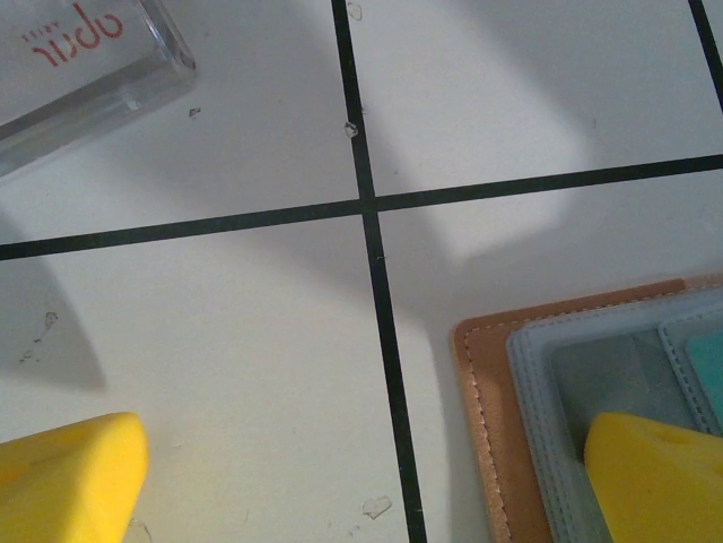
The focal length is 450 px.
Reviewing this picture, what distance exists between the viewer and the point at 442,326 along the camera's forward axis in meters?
0.107

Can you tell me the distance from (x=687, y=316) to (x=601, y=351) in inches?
0.89

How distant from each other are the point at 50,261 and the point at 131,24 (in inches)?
2.36

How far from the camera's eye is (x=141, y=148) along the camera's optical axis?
0.114 metres

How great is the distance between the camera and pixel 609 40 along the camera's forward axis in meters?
0.122

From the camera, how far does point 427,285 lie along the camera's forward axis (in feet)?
0.357

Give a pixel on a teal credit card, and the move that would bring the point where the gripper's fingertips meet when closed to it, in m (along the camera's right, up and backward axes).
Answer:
(706,373), offset (0.076, 0.012, -0.005)

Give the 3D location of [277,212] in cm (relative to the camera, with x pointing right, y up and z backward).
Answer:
(-2.0, 1.5, -11.2)

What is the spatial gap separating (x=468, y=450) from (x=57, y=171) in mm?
122

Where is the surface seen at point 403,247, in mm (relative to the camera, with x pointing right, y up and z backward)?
(11, 7, -110)

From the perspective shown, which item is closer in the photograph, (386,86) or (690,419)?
(690,419)

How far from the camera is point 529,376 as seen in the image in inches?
4.03

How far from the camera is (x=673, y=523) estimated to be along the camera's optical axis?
70 mm

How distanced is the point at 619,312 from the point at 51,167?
0.474 feet

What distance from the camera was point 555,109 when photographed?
0.118 m

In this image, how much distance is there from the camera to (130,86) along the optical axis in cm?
11.2
